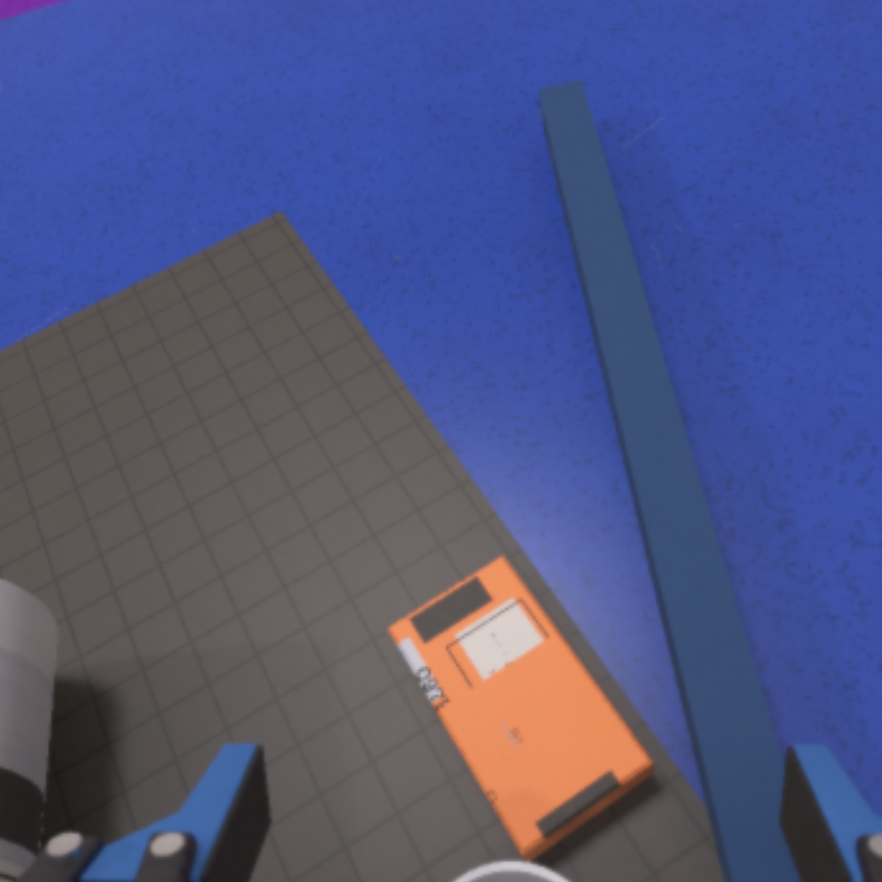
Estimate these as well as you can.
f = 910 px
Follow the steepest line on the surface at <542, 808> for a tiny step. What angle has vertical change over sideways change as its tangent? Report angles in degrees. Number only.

0

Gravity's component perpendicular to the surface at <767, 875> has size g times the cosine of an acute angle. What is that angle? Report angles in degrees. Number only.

0

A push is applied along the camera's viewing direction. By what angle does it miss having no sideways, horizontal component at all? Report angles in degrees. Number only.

37

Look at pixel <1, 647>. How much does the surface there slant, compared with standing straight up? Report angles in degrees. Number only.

14

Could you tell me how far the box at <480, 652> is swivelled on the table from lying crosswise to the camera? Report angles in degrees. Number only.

60

